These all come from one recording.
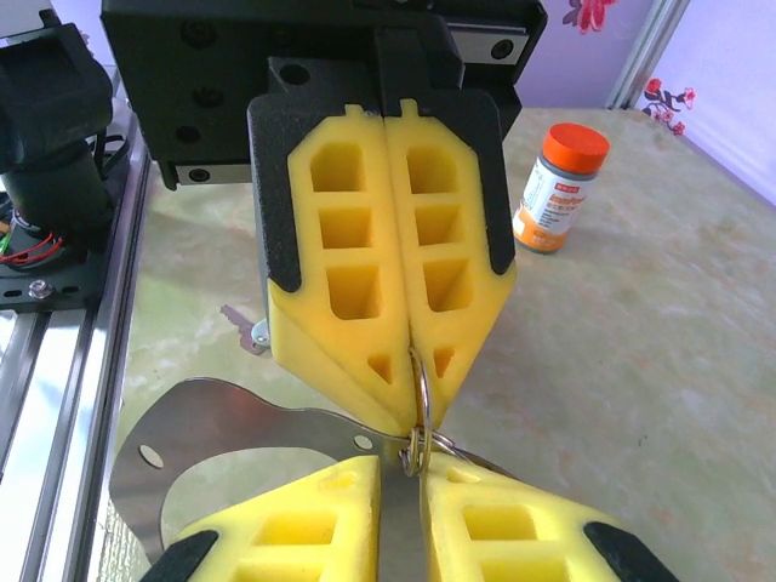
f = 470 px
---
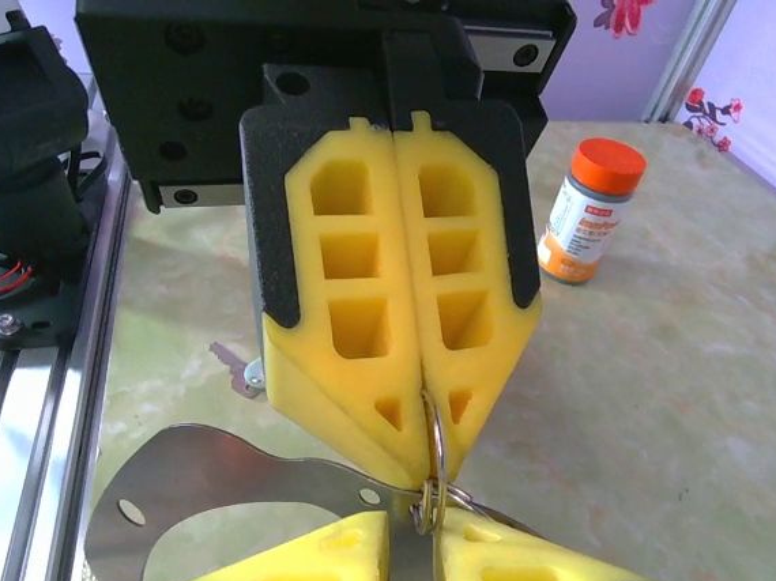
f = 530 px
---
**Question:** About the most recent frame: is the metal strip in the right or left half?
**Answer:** right

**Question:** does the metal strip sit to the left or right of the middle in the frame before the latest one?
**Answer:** right

